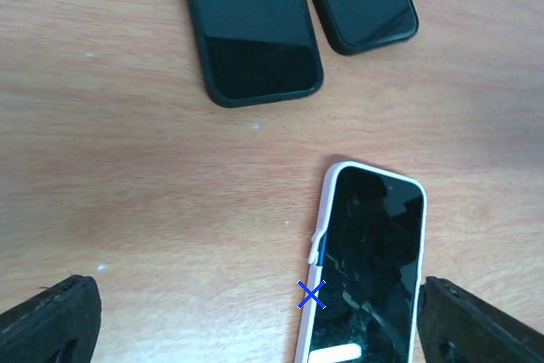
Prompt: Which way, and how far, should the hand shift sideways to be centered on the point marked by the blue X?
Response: It's 3.0 cm right.

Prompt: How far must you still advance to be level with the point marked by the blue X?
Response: 9.0 cm or so.

